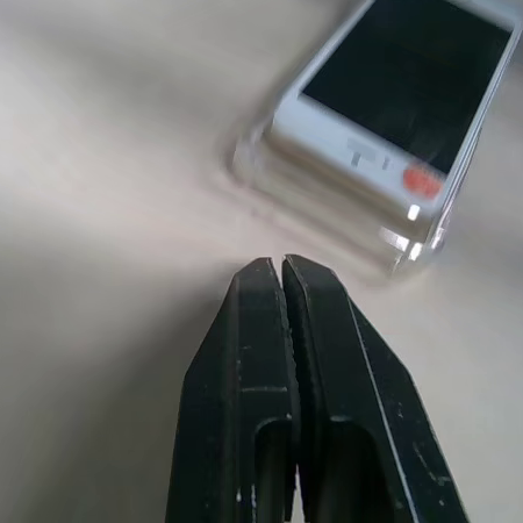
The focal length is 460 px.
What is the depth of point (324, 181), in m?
0.120
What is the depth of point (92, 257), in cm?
10.2
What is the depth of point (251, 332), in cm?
6.7
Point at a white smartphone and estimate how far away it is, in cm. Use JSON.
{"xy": [384, 109], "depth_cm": 13.0}
